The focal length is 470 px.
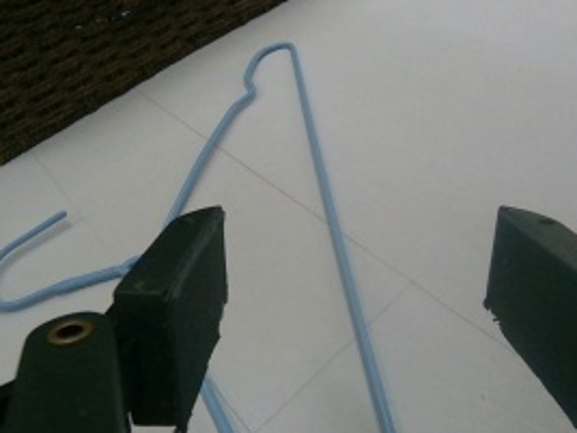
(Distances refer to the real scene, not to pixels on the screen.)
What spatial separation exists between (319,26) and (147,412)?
364 millimetres

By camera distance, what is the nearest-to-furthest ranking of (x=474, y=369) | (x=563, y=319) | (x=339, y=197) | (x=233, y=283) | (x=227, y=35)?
(x=563, y=319) < (x=474, y=369) < (x=233, y=283) < (x=339, y=197) < (x=227, y=35)

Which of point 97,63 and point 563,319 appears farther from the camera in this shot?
point 97,63

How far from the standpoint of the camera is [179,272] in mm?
77

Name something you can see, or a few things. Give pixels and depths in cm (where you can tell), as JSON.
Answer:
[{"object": "basket", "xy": [76, 33], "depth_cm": 34.0}, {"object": "tabletop hanger", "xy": [328, 207]}]

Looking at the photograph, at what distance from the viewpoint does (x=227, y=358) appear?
0.205 m

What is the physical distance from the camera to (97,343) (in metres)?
0.067

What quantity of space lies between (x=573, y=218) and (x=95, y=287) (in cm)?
23.9

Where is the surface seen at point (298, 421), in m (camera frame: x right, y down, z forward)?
(0.004, 0.079, 0.179)

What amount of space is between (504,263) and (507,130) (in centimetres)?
19.0

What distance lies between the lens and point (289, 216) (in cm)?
25.2

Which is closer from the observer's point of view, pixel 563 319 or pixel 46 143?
pixel 563 319

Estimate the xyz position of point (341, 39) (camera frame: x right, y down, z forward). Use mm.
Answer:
(42, -138, 364)

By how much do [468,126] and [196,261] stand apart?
0.747 feet

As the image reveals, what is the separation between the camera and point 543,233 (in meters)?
0.084

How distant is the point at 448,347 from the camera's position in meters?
0.183

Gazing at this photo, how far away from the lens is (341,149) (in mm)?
278

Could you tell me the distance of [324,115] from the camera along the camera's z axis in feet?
0.997
